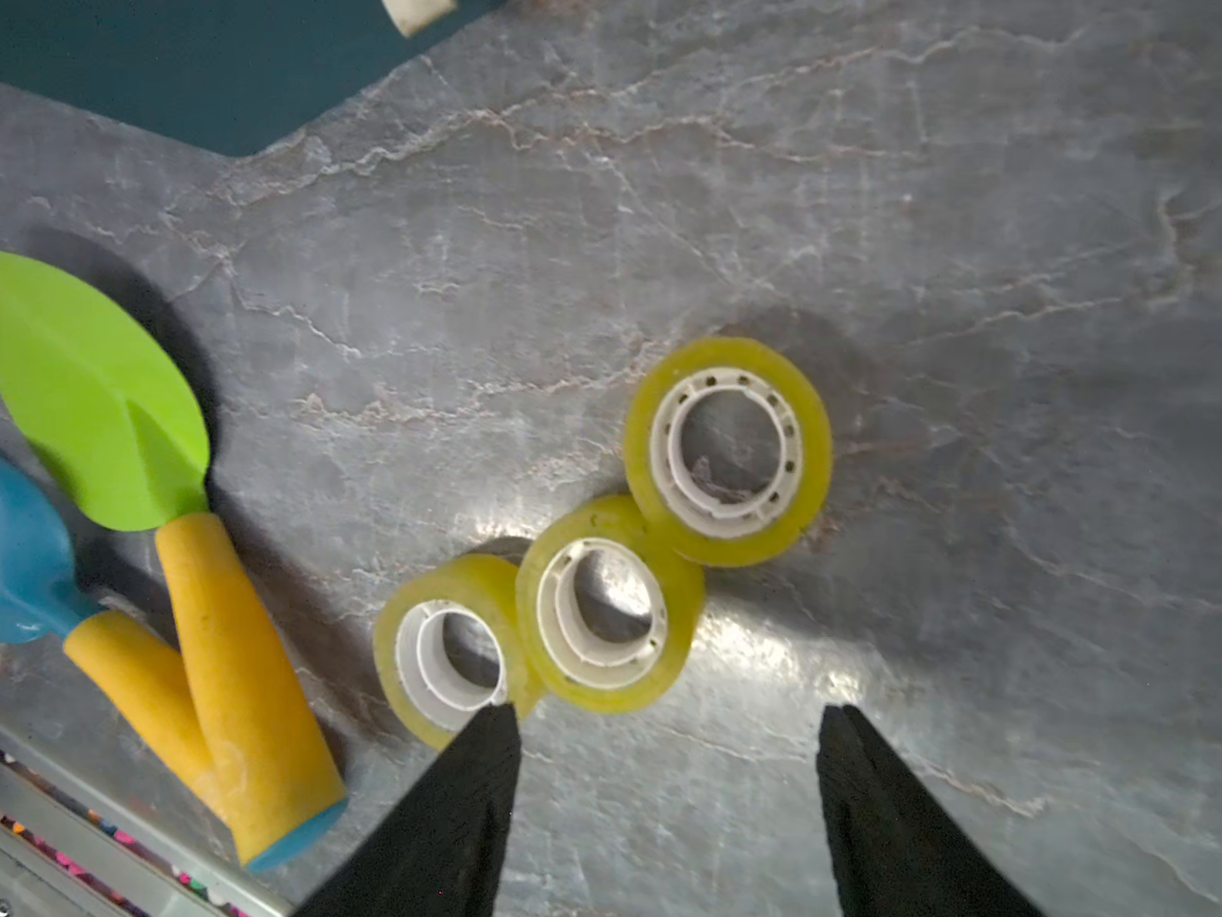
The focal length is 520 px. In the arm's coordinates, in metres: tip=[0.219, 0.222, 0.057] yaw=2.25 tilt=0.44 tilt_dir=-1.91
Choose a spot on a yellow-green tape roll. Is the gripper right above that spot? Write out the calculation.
Yellow-green tape roll: at (609, 677)
Where the gripper would land: (697, 649)
Offset right in the picture ≈ -0.023 m
Offset up in the picture ≈ -0.009 m
Picture right, in the arm's axes = (cos(yaw), sin(yaw)) = (cos(2.25), sin(2.25)) = (-0.628, 0.778)
Picture up, in the arm's axes = (-sin(yaw), cos(yaw)) = (-0.778, -0.628)
Move = offset right · picture right + offset up · picture up = -0.023 · (-0.628, 0.778) + (-0.009) · (-0.778, -0.628) = (0.021, -0.012) m
Goal = tip + move = (0.219, 0.222) + (0.021, -0.012) = (0.240, 0.210) m
Length of the move = √(0.021² + (-0.012)²) = 0.024 m
Lined up (within 0.02 m)? 0.024 ≥ 0.02, so no
